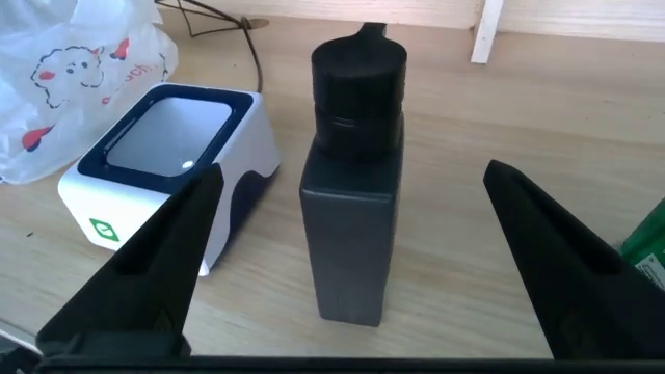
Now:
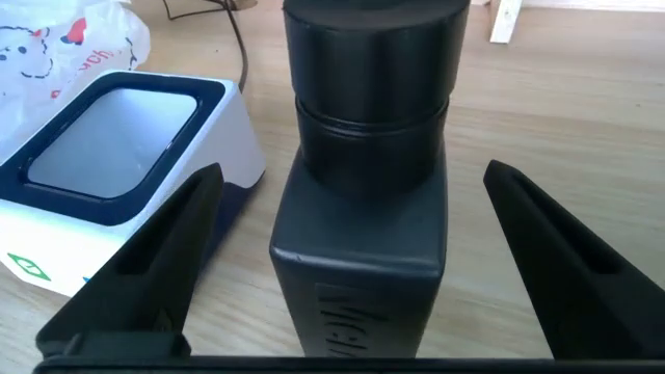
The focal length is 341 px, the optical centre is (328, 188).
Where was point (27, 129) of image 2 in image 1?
[85, 129]
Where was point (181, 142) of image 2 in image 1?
[221, 138]
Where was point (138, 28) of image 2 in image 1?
[169, 45]
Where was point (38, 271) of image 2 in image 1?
[111, 233]
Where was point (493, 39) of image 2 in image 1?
[473, 60]
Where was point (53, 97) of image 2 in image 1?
[104, 102]
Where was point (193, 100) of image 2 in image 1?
[229, 107]
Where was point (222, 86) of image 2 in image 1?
[251, 97]
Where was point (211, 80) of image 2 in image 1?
[241, 92]
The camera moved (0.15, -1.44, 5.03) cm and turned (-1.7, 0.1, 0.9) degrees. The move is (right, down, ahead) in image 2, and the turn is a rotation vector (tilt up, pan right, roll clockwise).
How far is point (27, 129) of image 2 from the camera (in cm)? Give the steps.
Match in image 1: (85, 129)
Lens distortion: small
Corrected for the turn = (85, 129) rotated by (1.7, -0.1, -0.9) degrees = (82, 122)
Shift in x = 82 - 27 = 55 px
Pixels from centre = 82 - 328 = -246 px
Depth = (focal length × move right - pixels from centre × move ahead) / shift = (341 × 0.15 - (-246) × 5.03) / 55 = (51.15 - (-1237.38)) / 55 = 1288.53 / 55 = 23.4 cm
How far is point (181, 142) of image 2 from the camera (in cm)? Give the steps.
Match in image 1: (221, 138)
Lens distortion: small
Corrected for the turn = (221, 138) rotated by (1.7, -0.1, -0.9) degrees = (219, 129)
Shift in x = 219 - 181 = 38 px
Pixels from centre = 219 - 328 = -109 px
Depth = (focal length × move right - pixels from centre × move ahead) / shift = (341 × 0.15 - (-109) × 5.03) / 38 = (51.15 - (-548.27)) / 38 = 599.42 / 38 = 15.8 cm
